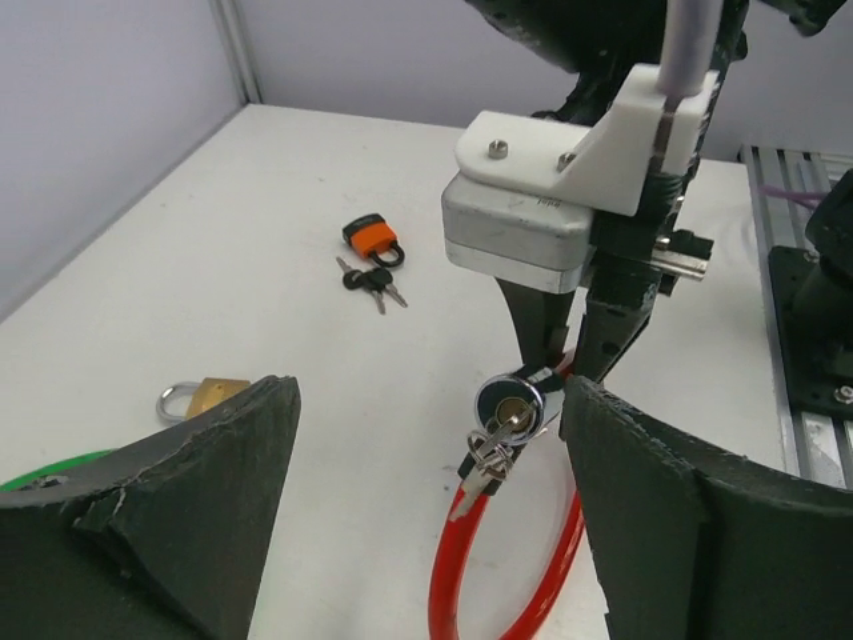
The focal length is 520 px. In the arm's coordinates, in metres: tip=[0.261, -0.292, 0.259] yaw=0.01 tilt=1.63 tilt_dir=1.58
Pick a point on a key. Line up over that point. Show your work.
Key: pixel (380, 276)
Spot straight below the gripper: (448, 616)
Error right in the picture ≈ -0.062 m
Error up in the picture ≈ 0.297 m
Picture right, in the arm's axes = (cos(yaw), sin(yaw)) = (cos(0.01), sin(0.01)) = (1.000, 0.010)
Picture up, in the arm's axes = (-sin(yaw), cos(yaw)) = (-0.010, 1.000)
Move = error right × picture right + error up × picture up = -0.062 × (1.000, 0.010) + 0.297 × (-0.010, 1.000) = (-0.065, 0.296) m
Target = tip + move = (0.261, -0.292) + (-0.065, 0.296) = (0.196, 0.004) m
Length of the move = √((-0.065)² + 0.296²) = 0.303 m
Lined up already (within 0.02 m)? 0.303 ≥ 0.02, so no
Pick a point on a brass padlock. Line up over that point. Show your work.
Brass padlock: pixel (208, 392)
Spot straight below the gripper: (448, 616)
Error right in the picture ≈ -0.192 m
Error up in the picture ≈ 0.159 m
Picture right, in the arm's axes = (cos(yaw), sin(yaw)) = (cos(0.01), sin(0.01)) = (1.000, 0.010)
Picture up, in the arm's axes = (-sin(yaw), cos(yaw)) = (-0.010, 1.000)
Move = error right × picture right + error up × picture up = -0.192 × (1.000, 0.010) + 0.159 × (-0.010, 1.000) = (-0.194, 0.157) m
Target = tip + move = (0.261, -0.292) + (-0.194, 0.157) = (0.067, -0.135) m
Length of the move = √((-0.194)² + 0.157²) = 0.250 m
Lined up already (within 0.02 m)? 0.250 ≥ 0.02, so no
